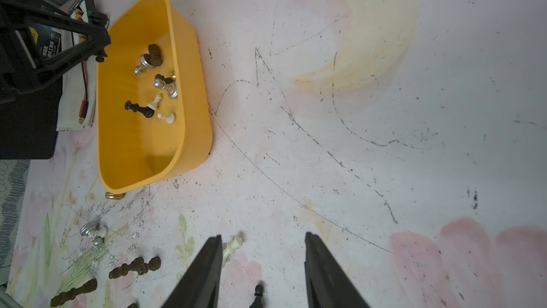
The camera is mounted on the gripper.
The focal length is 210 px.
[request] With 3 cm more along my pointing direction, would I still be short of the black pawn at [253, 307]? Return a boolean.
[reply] True
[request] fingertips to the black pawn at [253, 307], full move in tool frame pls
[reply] 0.7 cm to the left, then 16.3 cm down, then 5.3 cm forward
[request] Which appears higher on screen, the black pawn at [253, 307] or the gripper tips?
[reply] The gripper tips
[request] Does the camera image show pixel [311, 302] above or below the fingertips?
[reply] Below
